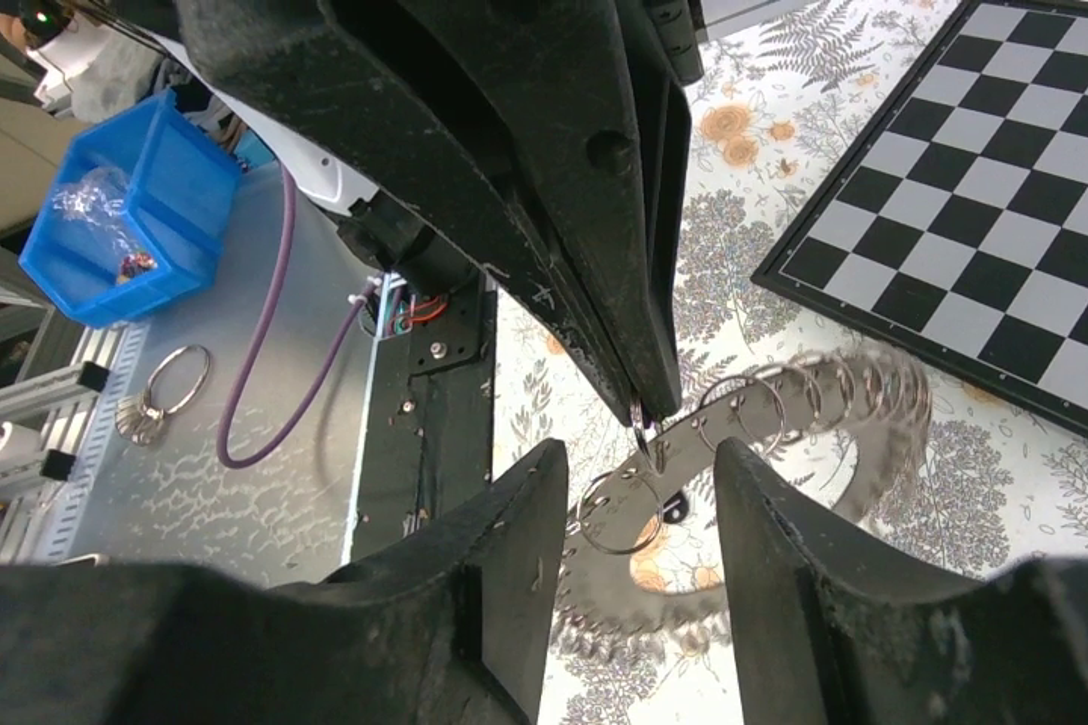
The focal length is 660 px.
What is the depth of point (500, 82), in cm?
9.2
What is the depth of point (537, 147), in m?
0.10
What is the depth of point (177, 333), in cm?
72.4
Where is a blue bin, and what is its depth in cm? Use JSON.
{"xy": [145, 142], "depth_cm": 70.5}
